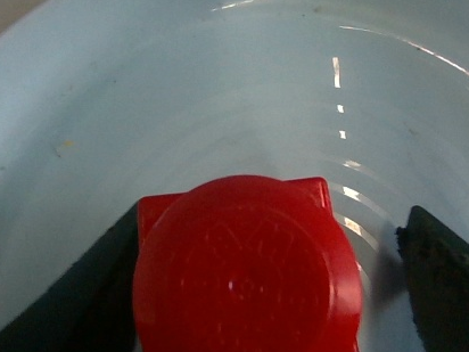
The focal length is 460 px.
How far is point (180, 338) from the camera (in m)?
0.062
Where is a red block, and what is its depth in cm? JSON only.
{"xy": [248, 279], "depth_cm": 6.5}
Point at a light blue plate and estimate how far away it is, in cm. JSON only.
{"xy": [88, 92], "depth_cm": 12.1}
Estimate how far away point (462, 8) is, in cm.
12.1
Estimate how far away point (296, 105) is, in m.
0.121
